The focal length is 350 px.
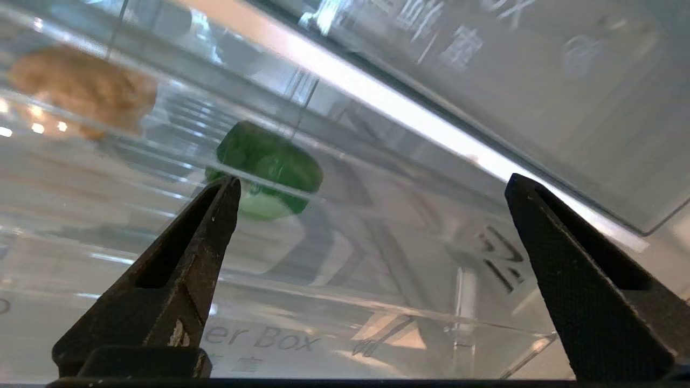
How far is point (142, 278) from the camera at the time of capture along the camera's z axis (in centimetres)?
7.7

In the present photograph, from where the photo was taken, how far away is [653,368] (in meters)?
0.06

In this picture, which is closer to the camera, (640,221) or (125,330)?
(125,330)

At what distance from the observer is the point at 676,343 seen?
63 millimetres

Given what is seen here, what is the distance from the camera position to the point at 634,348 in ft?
0.22

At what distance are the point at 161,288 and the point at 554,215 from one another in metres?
0.10

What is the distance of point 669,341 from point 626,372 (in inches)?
0.47

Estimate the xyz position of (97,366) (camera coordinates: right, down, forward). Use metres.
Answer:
(-0.040, 0.028, 0.056)

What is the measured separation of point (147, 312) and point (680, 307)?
108 mm

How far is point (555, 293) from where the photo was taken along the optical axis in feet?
0.30

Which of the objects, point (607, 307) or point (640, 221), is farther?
point (640, 221)

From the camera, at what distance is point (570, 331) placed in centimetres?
8.6

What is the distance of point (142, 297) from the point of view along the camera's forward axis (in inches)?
2.79

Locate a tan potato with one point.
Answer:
(81, 89)

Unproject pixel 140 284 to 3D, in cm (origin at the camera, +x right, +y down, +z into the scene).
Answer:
(-4.5, 1.9, 7.6)

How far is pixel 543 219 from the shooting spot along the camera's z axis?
99mm

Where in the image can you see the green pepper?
[267,164]

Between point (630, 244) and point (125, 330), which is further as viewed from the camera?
point (630, 244)
